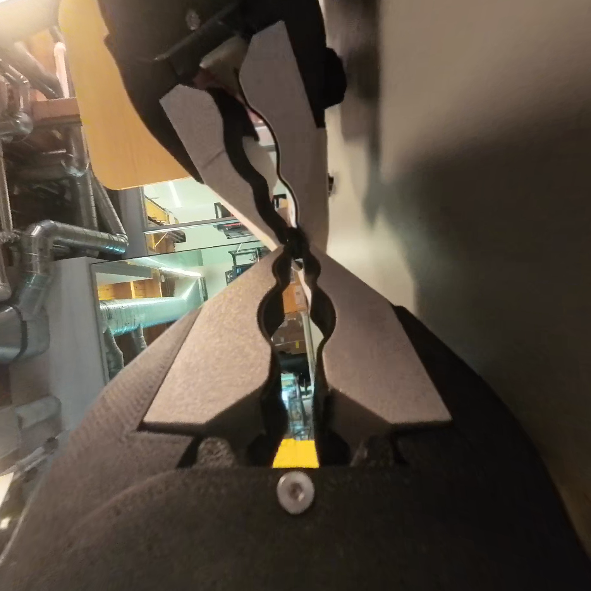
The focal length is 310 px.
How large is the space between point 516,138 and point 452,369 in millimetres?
51

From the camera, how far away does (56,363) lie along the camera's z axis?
2776mm

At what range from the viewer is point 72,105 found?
2.710 m

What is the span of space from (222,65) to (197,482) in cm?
16.1

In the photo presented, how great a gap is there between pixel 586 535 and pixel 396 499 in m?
0.034

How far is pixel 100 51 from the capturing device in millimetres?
541

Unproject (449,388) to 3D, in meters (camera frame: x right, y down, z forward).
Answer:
(0.035, 0.021, 0.072)

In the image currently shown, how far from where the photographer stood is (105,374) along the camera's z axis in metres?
2.856

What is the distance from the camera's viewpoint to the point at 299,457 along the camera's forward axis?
28.1 centimetres

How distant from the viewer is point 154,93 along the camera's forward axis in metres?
0.138

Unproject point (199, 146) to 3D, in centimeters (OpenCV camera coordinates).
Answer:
(-4.5, -7.0, 14.4)

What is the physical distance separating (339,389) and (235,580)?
3.7cm

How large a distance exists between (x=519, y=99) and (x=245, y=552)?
3.32 inches

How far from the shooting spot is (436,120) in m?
0.077

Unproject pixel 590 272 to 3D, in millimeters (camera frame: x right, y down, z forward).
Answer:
(44, -3, 45)

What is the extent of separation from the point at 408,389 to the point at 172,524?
5.2cm

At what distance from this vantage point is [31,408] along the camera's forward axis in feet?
8.234

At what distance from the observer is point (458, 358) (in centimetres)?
7.9
